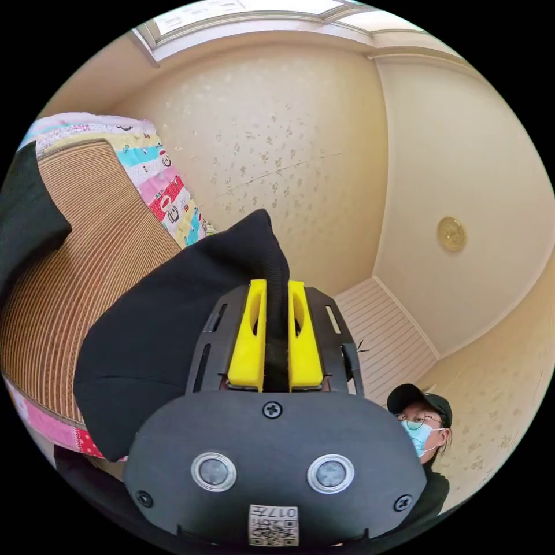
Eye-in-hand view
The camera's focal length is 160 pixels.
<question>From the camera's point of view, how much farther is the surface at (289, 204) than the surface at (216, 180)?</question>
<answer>0.49 m</answer>
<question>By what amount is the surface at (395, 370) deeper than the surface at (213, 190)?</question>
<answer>1.00 m</answer>
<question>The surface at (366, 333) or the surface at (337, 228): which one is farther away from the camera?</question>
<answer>the surface at (366, 333)</answer>
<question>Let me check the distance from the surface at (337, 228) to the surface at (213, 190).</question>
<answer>1.91 m</answer>
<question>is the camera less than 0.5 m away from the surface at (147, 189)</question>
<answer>no</answer>
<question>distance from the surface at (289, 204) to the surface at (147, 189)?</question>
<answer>1.62 m</answer>
